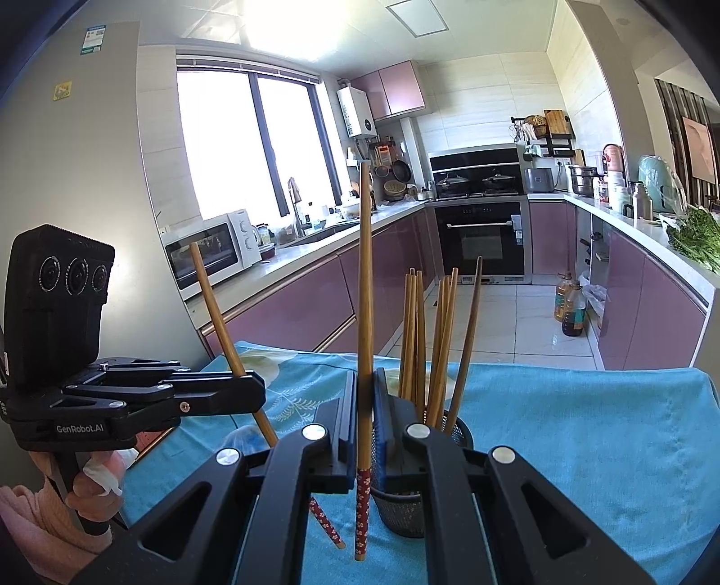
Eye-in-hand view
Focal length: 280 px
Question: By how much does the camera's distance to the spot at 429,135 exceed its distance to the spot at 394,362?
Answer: ~1.97 m.

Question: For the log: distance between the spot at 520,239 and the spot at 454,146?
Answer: ~1.18 m.

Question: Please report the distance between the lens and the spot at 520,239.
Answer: ~1.97 m.

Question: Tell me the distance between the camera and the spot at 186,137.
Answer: ~1.09 m.

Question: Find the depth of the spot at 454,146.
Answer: ~2.32 m.

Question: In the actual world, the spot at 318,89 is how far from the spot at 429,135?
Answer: ~1.21 m.

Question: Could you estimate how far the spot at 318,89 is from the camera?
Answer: ~1.91 m.

